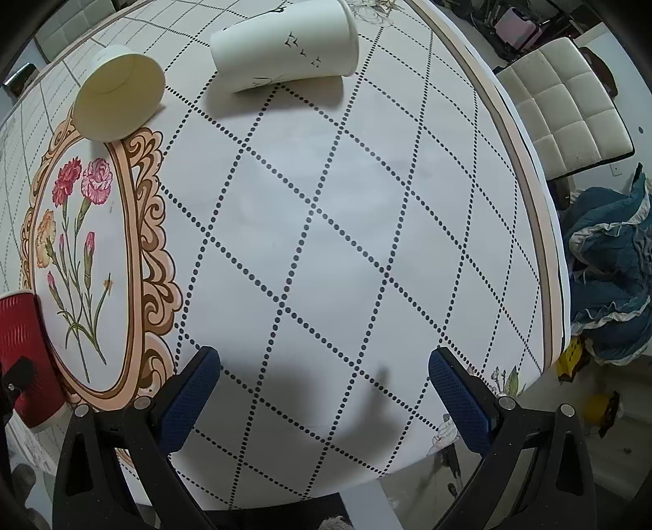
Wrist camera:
Input: Tell me which of point (193, 270) and point (472, 255) is more distant from the lens.
Output: Point (472, 255)
Input: Estimate the true distance between point (299, 406) and point (193, 270). No need to be exact.
Output: 11 cm
Input: Has point (299, 406) got more than 30 cm of space between it and the camera? Return a boolean.
Output: False
Input: Camera-to-point (288, 271) range? No need to be exact.
Output: 14 cm
Input: So is point (244, 369) further from the camera than 10 cm, would you say? Return a boolean.
Output: True
Input: Now find how far point (155, 134) is from point (288, 271). No need to be exact.
Output: 14 cm
Input: Please verify whether the lens is less than 30 cm from point (431, 275). Return a boolean.
Output: True
